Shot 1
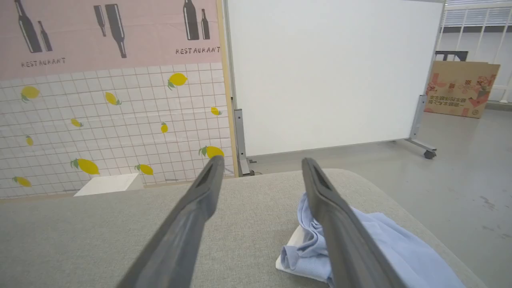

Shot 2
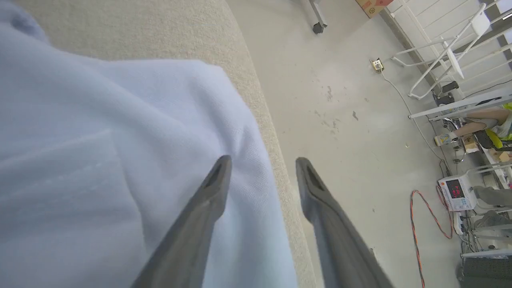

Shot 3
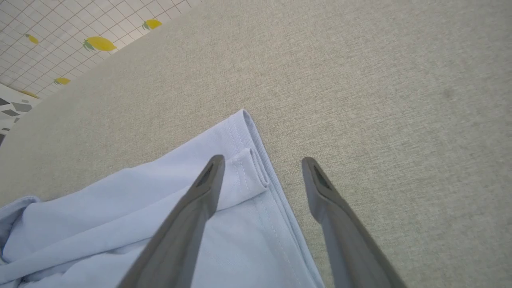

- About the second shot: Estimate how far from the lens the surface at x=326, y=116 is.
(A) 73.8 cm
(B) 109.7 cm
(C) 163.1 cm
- B
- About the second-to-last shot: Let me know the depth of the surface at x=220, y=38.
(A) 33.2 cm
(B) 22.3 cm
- B
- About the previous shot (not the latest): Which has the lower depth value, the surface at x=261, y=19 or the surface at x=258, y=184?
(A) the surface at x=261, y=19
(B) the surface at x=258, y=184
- B
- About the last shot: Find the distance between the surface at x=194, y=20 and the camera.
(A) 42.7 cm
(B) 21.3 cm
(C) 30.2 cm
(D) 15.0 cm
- C
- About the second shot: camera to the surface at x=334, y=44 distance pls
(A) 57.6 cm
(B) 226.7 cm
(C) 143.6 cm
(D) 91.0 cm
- C
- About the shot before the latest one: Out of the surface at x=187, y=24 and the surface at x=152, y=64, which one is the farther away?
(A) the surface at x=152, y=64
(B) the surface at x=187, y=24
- B
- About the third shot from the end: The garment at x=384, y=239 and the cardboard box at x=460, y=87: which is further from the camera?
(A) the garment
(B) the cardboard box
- B
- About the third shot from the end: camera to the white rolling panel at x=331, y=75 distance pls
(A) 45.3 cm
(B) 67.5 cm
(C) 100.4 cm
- C
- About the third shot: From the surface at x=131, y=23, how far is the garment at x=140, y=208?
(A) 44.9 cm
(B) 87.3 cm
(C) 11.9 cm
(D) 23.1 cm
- B
